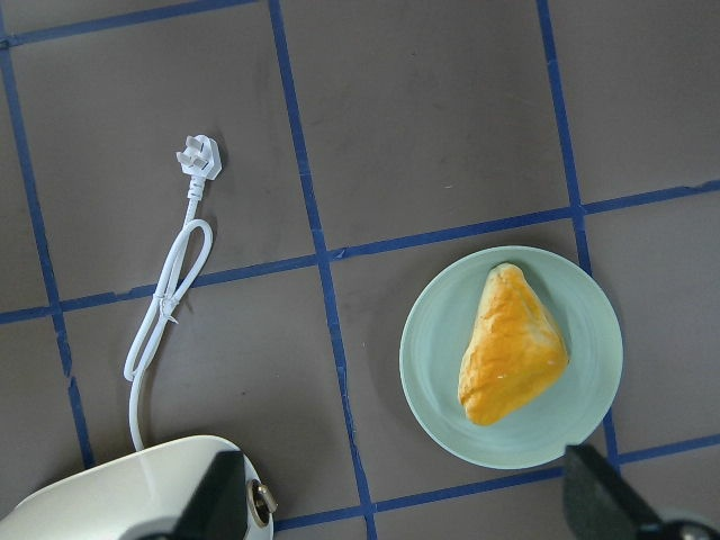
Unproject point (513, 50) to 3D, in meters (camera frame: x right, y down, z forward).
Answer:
(0.132, -0.195, 0.468)

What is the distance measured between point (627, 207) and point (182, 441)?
1.518ft

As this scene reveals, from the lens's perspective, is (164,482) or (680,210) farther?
(680,210)

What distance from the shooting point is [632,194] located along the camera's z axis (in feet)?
1.571

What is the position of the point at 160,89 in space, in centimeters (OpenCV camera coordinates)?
(-18.4, -15.8, 46.2)

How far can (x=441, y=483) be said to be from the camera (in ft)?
1.606

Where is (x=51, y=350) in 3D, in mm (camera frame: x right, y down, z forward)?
(-289, 77, 475)

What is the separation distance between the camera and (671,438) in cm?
49.4

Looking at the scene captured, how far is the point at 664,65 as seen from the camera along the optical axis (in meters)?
0.473

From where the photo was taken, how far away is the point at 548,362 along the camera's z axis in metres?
0.434

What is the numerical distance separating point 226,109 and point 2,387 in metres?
0.328

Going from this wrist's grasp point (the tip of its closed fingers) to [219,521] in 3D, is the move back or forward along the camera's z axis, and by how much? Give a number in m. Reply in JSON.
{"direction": "back", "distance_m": 0.040}

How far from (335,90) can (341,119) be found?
26 millimetres

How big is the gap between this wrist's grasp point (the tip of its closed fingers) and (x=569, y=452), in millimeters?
49

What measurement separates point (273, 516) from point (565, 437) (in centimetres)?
28.1

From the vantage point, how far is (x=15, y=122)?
46.0 centimetres

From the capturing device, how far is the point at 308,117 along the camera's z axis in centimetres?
46.7

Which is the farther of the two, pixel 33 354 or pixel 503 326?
pixel 33 354

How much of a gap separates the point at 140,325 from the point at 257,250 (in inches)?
5.04

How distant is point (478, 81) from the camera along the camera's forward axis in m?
0.469

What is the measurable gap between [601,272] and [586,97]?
161 millimetres

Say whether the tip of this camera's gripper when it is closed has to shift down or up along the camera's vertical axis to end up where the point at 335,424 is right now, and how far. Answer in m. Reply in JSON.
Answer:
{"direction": "down", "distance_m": 0.087}

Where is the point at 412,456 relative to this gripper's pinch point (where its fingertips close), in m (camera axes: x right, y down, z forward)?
(0.032, 0.118, 0.328)

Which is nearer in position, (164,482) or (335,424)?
(164,482)

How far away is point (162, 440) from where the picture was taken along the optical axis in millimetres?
481
